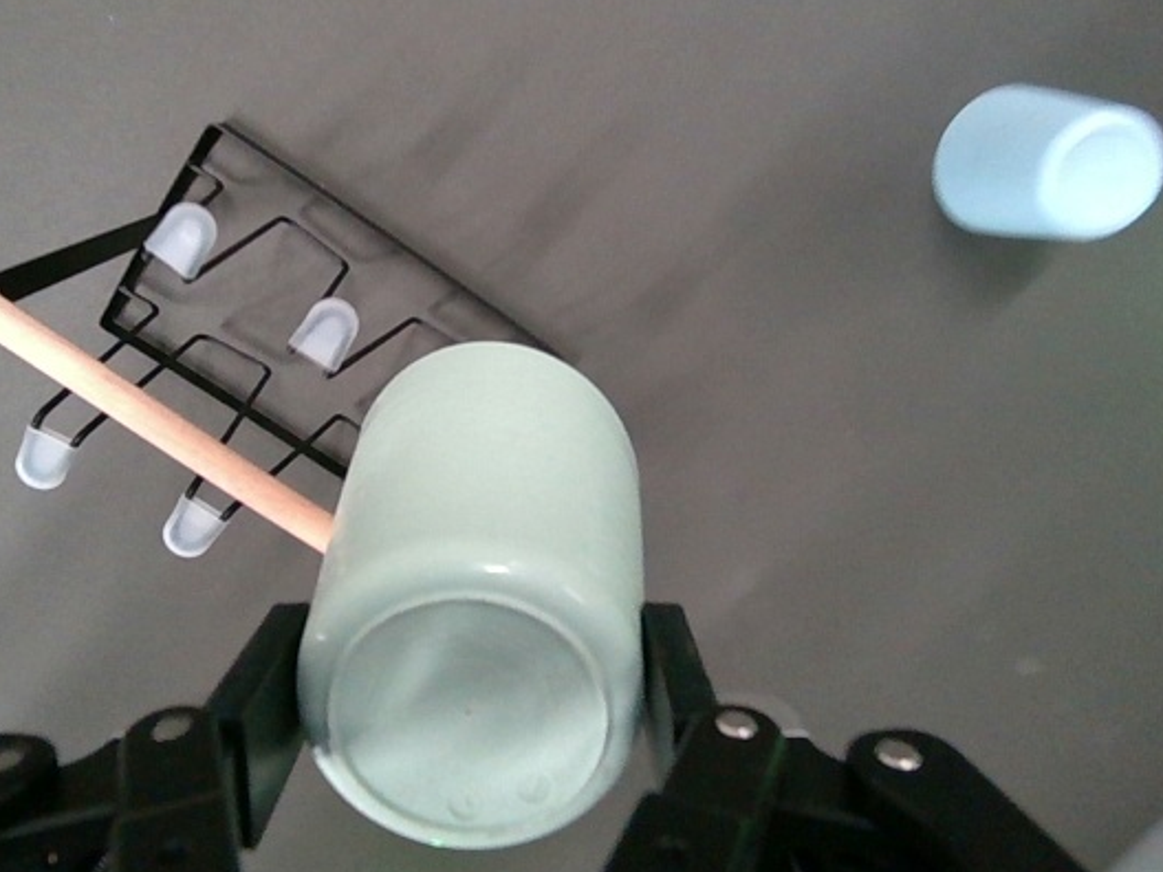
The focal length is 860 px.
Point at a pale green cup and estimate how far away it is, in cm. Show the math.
Position in the image: (472, 650)
Edge pixels: (315, 592), (641, 599)
Size in the image = sqrt((641 - 315)^2 + (599 - 592)^2) = 326 px
Actual size ≈ 5.3 cm
Distance = focal length * actual size / size in the image = 860 * 5.3 / 326 = 14.0 cm
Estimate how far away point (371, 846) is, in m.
0.572
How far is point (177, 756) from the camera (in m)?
0.108
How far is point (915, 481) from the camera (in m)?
0.503
